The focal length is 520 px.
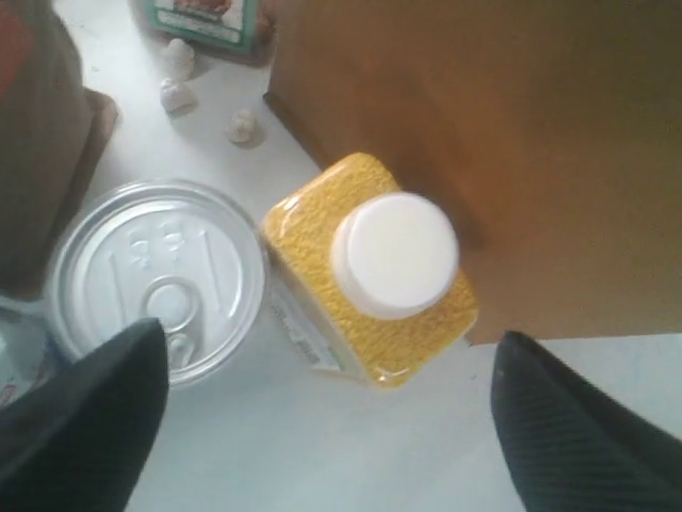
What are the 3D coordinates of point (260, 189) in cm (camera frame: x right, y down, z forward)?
(-5.1, -2.8, 33.3)

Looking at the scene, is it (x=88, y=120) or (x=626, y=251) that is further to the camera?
(x=88, y=120)

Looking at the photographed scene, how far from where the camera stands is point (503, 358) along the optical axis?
0.406ft

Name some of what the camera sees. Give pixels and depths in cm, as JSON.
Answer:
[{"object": "bag", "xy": [480, 117], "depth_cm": 19.3}, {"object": "tin", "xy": [160, 277], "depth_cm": 19.4}, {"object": "bottle", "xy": [394, 256], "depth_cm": 17.2}]

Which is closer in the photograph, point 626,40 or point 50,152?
point 626,40

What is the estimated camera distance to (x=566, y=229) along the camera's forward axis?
0.188m

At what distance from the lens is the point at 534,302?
0.239m

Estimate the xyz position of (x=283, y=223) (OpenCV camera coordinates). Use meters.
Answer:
(-0.021, -0.004, 0.196)

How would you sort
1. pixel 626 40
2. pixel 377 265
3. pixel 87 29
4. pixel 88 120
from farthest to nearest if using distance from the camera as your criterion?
pixel 87 29 → pixel 88 120 → pixel 377 265 → pixel 626 40

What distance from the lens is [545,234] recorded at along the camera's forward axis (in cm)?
19.9

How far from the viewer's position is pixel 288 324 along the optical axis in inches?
11.23

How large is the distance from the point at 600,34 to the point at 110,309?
6.87 inches

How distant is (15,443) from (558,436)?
87mm

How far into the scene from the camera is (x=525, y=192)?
19.4 cm

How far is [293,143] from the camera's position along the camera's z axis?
0.346 metres

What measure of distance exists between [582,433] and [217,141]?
0.290 metres

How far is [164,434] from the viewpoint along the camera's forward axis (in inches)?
11.26

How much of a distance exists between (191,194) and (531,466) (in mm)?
147
